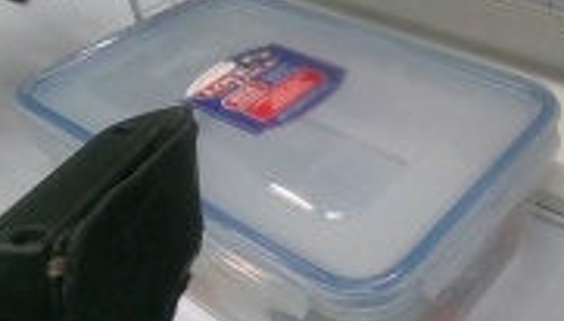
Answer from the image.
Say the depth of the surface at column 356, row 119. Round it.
Approximately 24 cm.

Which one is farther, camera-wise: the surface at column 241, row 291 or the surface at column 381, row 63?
The surface at column 381, row 63 is further away.

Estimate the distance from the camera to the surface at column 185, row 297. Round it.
It's about 28 cm away.

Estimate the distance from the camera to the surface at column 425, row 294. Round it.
Around 19 cm.

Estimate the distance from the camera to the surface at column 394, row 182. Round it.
It's about 21 cm away.

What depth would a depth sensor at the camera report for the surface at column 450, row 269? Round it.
20 cm from the camera.

